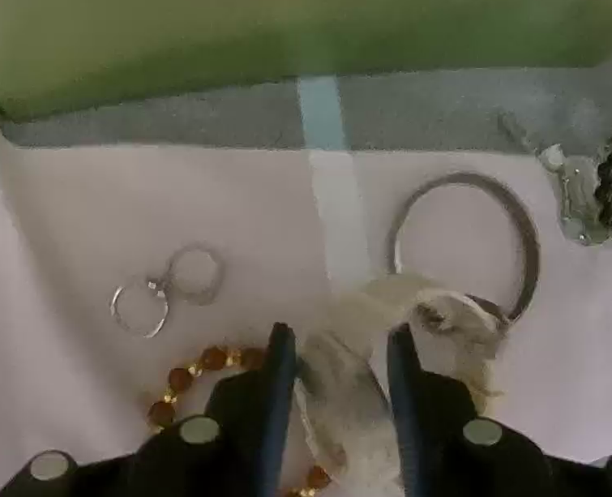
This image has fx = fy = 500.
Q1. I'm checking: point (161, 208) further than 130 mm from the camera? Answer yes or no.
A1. yes

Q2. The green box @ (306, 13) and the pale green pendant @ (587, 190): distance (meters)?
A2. approx. 0.141 m

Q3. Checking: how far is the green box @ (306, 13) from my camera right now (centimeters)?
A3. approx. 13.9 cm

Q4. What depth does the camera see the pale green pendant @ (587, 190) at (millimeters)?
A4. approx. 191 mm

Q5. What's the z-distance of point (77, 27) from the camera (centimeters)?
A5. approx. 11.9 cm

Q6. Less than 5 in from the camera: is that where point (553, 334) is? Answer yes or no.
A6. no

